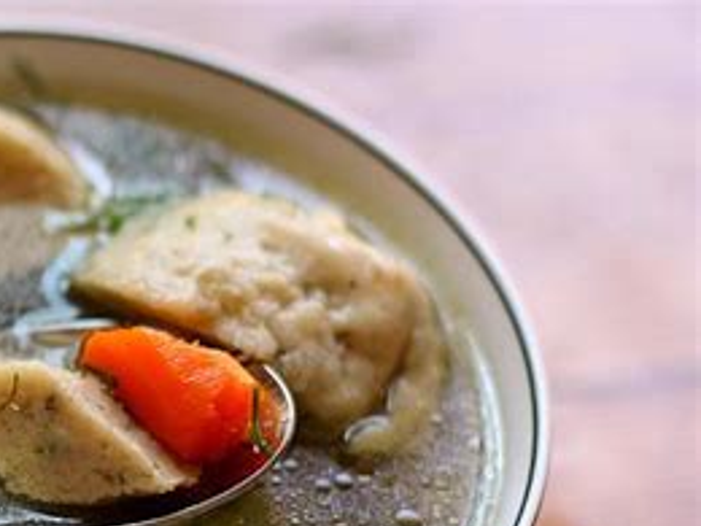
**Question:** So how far away from us is the green dill sprig near (109, 214) in this picture?
**Answer:** Around 16.9 inches.

